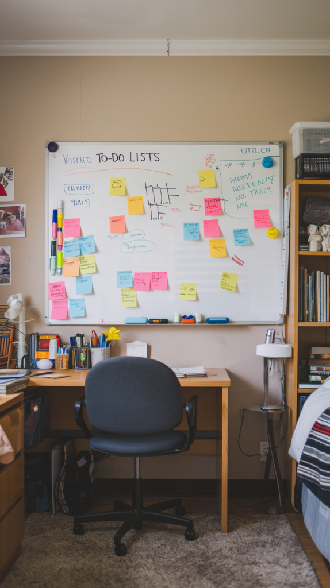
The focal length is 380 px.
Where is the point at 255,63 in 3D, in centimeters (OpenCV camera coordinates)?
(56, -143, 236)

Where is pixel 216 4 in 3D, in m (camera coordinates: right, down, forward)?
(0.28, -1.55, 2.03)

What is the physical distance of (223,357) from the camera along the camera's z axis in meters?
2.36

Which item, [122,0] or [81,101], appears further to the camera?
[81,101]

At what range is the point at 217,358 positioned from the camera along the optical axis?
92.8 inches

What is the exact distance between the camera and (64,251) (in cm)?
237

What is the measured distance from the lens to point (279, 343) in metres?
2.26

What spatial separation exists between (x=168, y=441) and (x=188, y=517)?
63 centimetres

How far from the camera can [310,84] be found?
7.73ft

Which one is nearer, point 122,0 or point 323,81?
point 122,0

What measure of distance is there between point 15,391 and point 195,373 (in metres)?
0.90

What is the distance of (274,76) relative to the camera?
2359 mm

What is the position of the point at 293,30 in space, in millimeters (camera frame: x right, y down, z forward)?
(760, -1562, 2244)

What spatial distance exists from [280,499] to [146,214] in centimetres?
180

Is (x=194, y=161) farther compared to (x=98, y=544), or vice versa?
(x=194, y=161)

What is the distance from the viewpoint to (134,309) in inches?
93.0

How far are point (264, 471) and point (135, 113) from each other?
7.52ft

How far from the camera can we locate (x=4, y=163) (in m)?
2.41

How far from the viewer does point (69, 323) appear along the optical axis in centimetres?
238

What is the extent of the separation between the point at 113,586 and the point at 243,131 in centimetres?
244

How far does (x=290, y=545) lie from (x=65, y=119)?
2.65m
